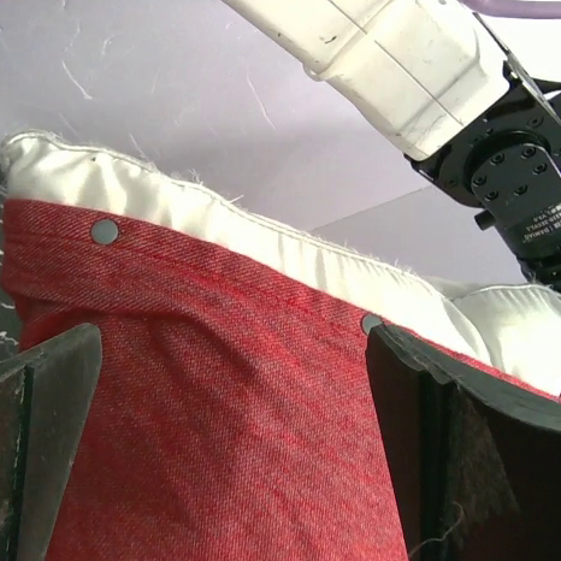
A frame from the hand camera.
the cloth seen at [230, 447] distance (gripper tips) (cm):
5.7
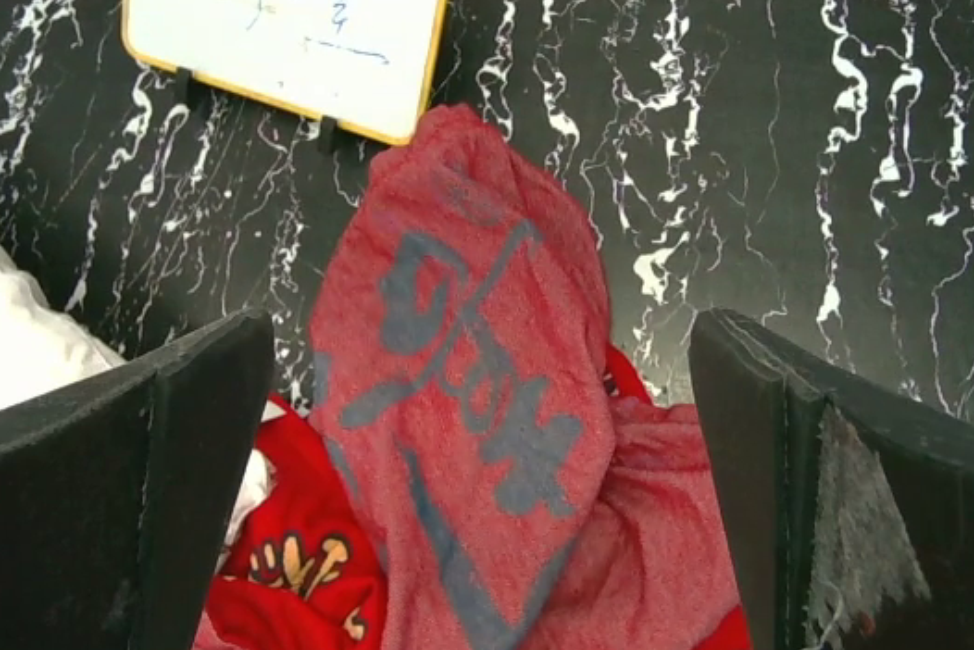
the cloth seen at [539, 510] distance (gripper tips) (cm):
33.7
